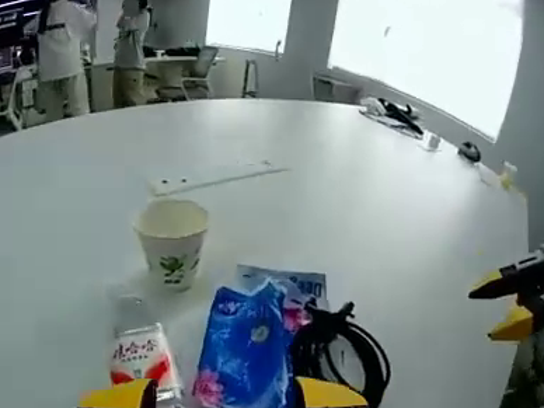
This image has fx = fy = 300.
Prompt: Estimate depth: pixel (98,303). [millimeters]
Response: 254 millimeters

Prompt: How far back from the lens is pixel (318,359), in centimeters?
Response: 23.5 centimeters

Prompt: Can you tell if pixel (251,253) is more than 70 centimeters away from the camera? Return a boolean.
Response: false

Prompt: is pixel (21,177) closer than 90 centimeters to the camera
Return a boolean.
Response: true

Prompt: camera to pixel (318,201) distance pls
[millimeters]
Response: 528 millimeters

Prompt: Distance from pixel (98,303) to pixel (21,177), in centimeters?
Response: 39.6 centimeters

